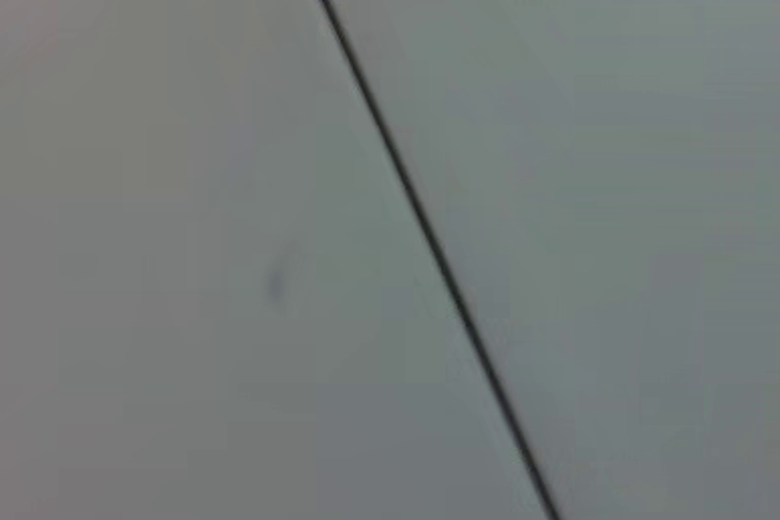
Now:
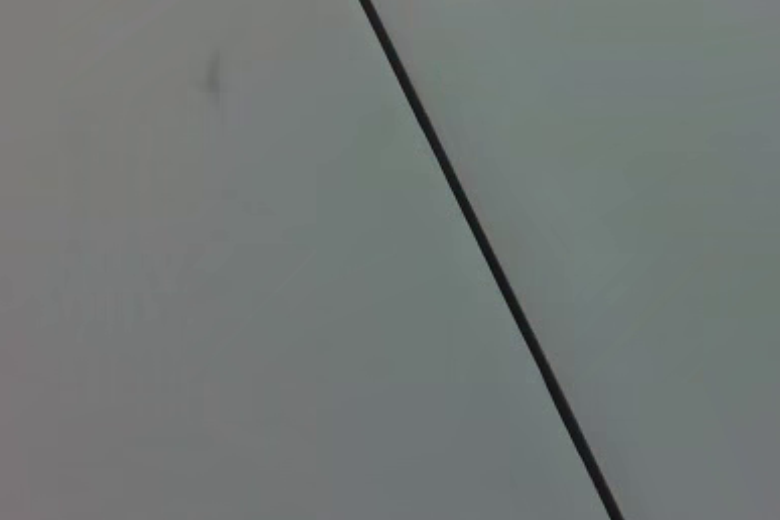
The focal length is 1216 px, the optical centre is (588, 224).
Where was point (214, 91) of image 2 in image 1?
[285, 288]
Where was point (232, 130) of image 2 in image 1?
[300, 325]
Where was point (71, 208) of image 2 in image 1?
[142, 397]
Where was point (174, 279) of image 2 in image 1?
[235, 470]
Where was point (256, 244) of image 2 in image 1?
[316, 438]
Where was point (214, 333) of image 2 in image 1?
out of view
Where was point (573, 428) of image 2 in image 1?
out of view
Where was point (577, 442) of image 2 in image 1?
out of view
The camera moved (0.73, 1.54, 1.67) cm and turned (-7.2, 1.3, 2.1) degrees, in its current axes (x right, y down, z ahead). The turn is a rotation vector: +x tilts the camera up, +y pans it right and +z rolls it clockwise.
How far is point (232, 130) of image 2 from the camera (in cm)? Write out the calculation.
Match in image 1: (300, 325)
Lens distortion: small
Without the rotation = (300, 325) rotated by (7.2, -1.3, -2.1) degrees = (273, 183)
Shift in y = 183 - 130 = 53 px
Pixels from centre = 183 - 224 = -41 px
Depth = (focal length * move down - pixels from centre * move ahead) / shift = (1216 * 1.54 - (-41) * 1.67) / 53 = (1872.64 - (-68.47)) / 53 = 1941.11 / 53 = 36.6 cm
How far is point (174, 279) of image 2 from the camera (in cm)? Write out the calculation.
Match in image 1: (235, 470)
Lens distortion: small
Without the rotation = (235, 470) rotated by (7.2, -1.3, -2.1) degrees = (218, 328)
Shift in y = 328 - 279 = 49 px
Pixels from centre = 328 - 224 = 104 px
Depth = (focal length * move down - pixels from centre * move ahead) / shift = (1216 * 1.54 - 104 * 1.67) / 49 = (1872.64 - 173.68) / 49 = 1698.96 / 49 = 34.7 cm
